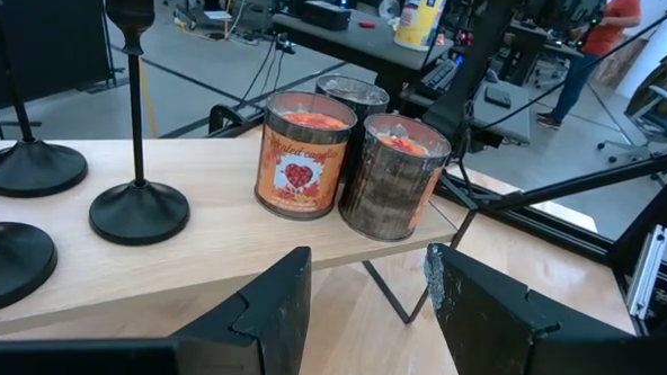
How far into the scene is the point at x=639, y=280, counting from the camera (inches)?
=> 22.8
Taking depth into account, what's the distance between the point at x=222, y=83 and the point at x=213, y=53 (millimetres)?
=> 858
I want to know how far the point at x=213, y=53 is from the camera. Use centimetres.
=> 386.0
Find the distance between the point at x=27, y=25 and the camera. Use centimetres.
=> 202.0
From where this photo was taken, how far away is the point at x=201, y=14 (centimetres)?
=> 454.4
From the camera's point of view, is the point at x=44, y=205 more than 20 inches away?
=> No.
